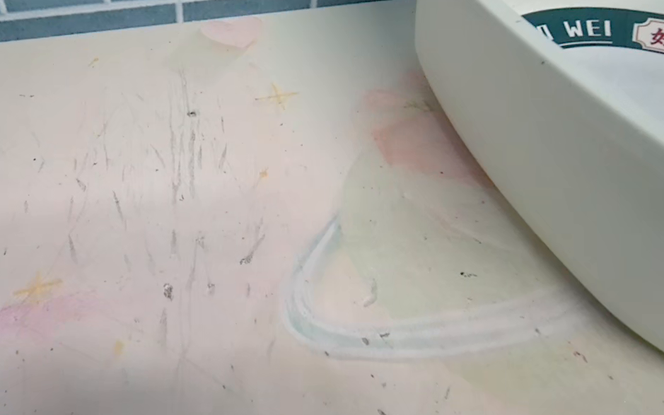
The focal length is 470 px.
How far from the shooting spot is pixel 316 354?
210 millimetres

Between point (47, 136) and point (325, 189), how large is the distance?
0.183 meters

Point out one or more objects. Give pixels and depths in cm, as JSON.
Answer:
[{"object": "countertop", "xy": [121, 191], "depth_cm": 25.4}]

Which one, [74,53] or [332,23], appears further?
[332,23]

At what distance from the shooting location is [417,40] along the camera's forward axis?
12.96 inches

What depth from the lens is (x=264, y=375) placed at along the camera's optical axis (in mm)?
200

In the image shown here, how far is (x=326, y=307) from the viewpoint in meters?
0.226

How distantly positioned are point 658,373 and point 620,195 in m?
0.080

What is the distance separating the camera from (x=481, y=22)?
0.767 ft

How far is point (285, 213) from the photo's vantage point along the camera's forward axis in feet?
0.852

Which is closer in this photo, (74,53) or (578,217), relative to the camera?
(578,217)

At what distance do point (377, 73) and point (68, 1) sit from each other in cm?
26.9

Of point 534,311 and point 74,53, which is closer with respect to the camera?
point 534,311

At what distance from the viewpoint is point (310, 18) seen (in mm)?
405

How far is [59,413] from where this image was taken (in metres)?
0.173

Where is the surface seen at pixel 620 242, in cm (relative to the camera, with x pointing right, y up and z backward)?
(9.7, -1.1, -20.5)

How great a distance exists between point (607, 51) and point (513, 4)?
0.250 ft

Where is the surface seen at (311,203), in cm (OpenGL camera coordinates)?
(-1.4, 0.2, -26.7)
